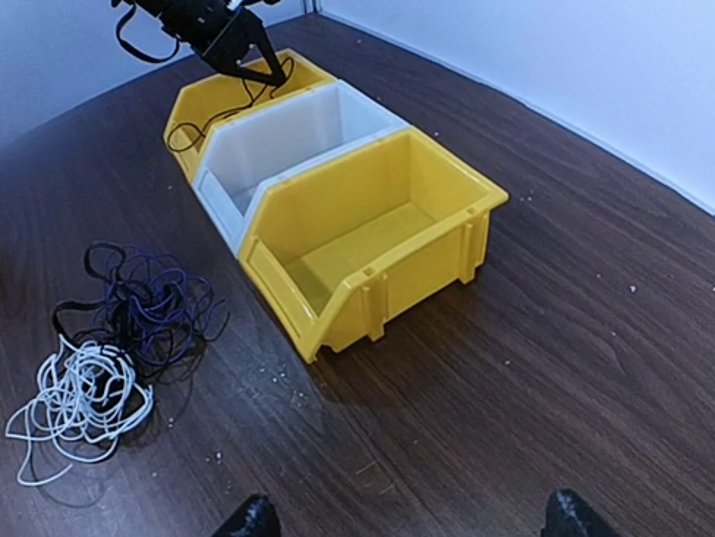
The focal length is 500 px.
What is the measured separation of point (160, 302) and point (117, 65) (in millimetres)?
590

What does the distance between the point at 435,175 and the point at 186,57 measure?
60.0 cm

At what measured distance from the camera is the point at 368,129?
47.2 centimetres

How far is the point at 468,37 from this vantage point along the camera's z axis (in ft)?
2.098

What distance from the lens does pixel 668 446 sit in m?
0.280

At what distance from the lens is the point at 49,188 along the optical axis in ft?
1.829

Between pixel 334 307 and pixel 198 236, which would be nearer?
pixel 334 307

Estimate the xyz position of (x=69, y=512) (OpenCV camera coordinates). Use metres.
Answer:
(-0.209, 0.173, 0.287)

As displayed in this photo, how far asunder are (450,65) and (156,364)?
0.590 metres

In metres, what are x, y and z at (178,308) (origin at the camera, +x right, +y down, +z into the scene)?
(-0.150, 0.034, 0.397)

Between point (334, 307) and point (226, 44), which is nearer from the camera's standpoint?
point (334, 307)

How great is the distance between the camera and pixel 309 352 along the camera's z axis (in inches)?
12.94

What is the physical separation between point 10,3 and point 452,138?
2.361ft

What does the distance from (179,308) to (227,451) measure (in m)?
0.135

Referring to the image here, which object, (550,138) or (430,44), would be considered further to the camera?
(430,44)

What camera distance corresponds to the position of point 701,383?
30.6 cm

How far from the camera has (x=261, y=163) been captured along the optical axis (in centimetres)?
49.4

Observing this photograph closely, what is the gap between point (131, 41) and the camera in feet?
2.467

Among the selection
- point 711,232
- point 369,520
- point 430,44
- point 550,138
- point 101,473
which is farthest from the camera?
point 430,44

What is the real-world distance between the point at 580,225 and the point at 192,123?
43.6 cm

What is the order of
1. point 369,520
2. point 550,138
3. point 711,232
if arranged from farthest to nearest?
point 550,138 > point 711,232 > point 369,520

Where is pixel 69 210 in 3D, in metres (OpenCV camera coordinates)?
(-0.342, -0.065, 0.520)

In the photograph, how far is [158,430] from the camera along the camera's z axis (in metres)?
0.330
